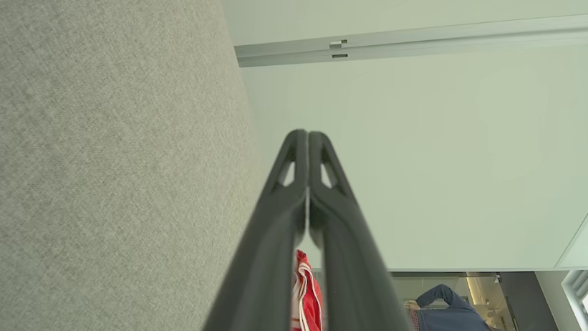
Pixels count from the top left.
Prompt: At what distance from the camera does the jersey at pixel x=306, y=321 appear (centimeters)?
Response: Around 51.5 cm.

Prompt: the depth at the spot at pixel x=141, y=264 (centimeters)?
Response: Around 21.1 cm.

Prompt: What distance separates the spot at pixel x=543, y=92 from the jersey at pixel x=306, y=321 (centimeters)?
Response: Around 72.7 cm.

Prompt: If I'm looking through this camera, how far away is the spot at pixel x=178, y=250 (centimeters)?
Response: About 25.0 cm from the camera.

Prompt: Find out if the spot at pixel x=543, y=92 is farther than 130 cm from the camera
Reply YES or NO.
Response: NO

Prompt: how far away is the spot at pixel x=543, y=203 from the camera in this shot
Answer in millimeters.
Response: Maybe 1037 mm.

